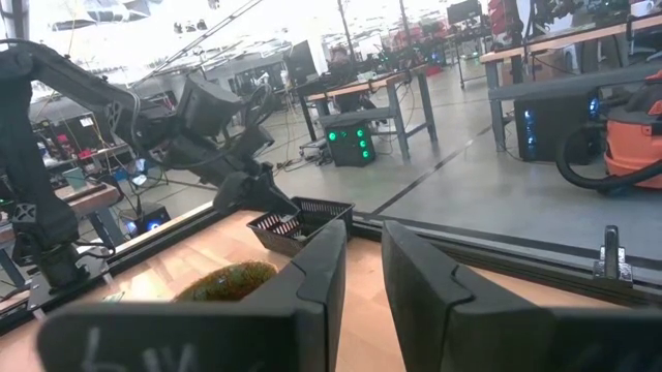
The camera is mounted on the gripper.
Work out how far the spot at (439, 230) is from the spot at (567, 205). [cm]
75.6 centimetres.
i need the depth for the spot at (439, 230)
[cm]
215.3 centimetres.
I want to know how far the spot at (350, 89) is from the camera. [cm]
350.2 centimetres.
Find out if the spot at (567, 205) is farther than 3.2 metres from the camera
No.
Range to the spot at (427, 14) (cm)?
364.6 centimetres.
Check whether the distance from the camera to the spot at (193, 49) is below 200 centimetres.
No.
